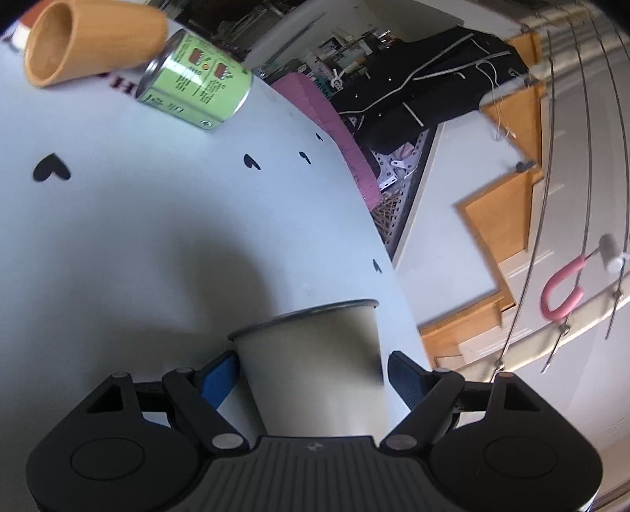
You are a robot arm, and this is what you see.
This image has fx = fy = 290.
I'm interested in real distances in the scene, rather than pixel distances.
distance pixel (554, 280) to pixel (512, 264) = 55.5 centimeters
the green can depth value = 17.4 centimeters
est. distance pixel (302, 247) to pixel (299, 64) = 166.3 centimeters
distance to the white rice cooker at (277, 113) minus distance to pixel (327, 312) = not in view
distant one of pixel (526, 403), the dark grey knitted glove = not in frame
